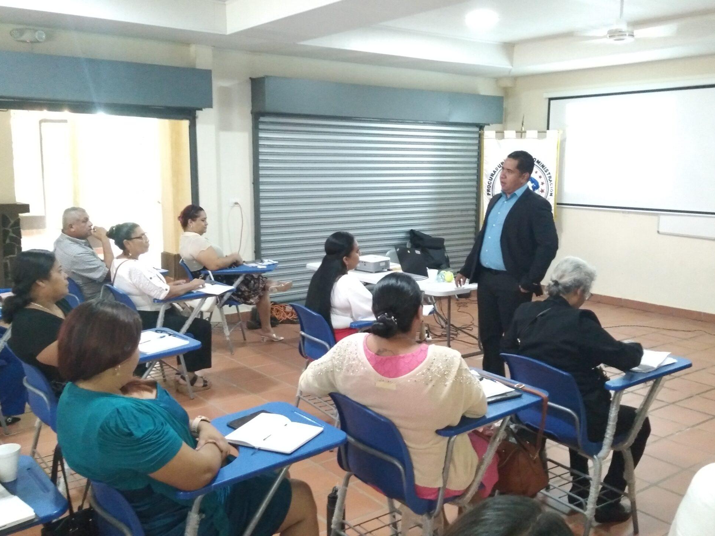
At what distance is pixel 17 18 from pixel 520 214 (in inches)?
148

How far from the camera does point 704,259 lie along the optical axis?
6.57 m

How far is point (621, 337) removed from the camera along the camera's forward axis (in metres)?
6.05

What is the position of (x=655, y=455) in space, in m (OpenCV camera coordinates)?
(1.62, 1.01, 3.55)

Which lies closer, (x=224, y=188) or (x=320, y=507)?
(x=320, y=507)

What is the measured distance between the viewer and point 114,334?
1817 mm

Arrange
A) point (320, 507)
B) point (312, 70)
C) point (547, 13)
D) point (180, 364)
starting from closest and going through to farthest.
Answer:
point (320, 507)
point (180, 364)
point (547, 13)
point (312, 70)

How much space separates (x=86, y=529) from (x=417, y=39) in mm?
5654

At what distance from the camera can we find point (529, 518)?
30.9 inches

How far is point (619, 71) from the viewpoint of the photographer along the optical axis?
278 inches

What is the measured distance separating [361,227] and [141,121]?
2.82 m

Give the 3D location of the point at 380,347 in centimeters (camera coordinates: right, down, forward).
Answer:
(7, 26, 219)

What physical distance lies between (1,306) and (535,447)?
2644 millimetres

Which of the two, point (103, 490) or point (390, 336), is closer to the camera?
point (103, 490)

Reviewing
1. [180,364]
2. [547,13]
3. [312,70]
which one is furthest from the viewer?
[312,70]

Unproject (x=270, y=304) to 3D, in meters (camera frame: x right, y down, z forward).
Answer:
(-0.81, 0.34, 6.19)

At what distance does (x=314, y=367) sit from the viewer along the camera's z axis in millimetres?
2301

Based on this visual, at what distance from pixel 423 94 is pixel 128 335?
19.6 ft

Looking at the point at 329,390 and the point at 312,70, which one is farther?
the point at 312,70

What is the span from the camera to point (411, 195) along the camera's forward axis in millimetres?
7670

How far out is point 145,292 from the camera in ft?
14.0

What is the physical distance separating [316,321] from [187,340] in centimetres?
66

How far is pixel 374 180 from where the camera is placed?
24.0ft
